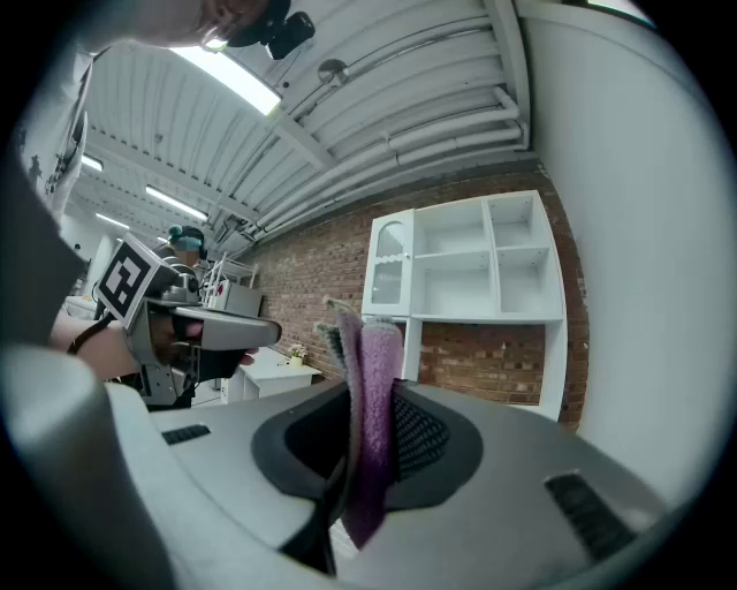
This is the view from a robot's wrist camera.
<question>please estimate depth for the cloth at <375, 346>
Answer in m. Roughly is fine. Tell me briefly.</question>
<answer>0.1 metres.</answer>
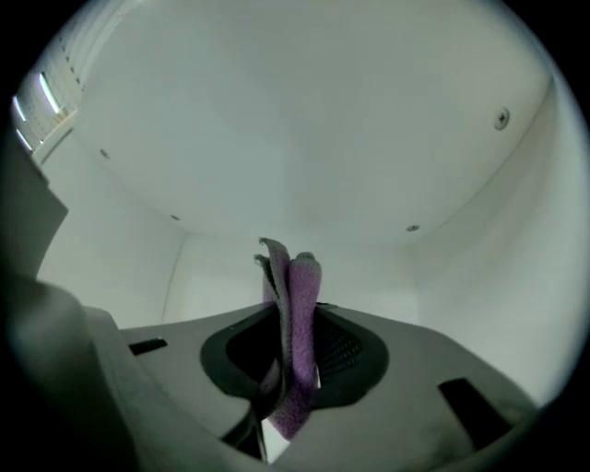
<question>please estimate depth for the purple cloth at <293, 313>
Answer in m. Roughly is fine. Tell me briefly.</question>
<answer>0.1 metres.</answer>
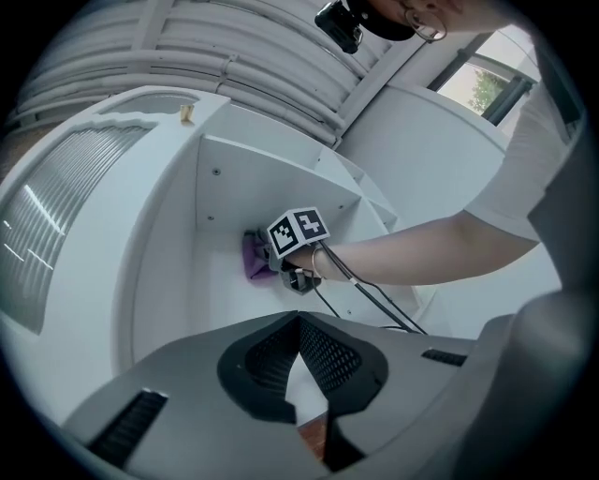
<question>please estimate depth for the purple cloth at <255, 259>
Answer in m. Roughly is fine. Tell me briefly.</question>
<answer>0.3 metres.</answer>
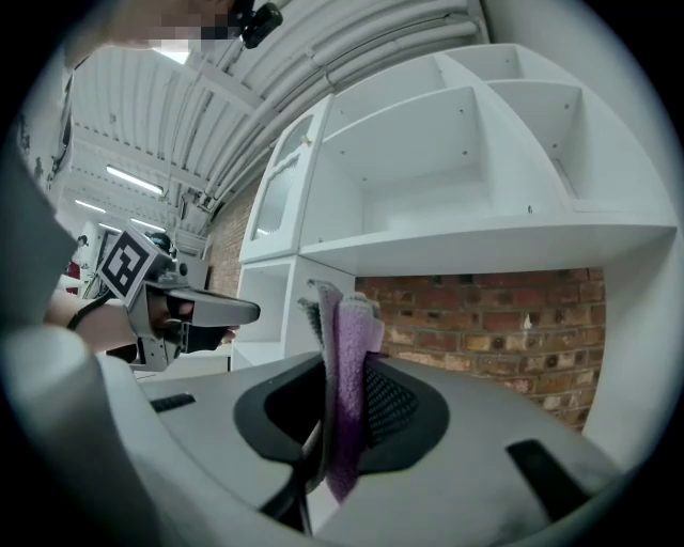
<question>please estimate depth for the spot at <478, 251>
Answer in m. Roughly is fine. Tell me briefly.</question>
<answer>0.2 metres.</answer>
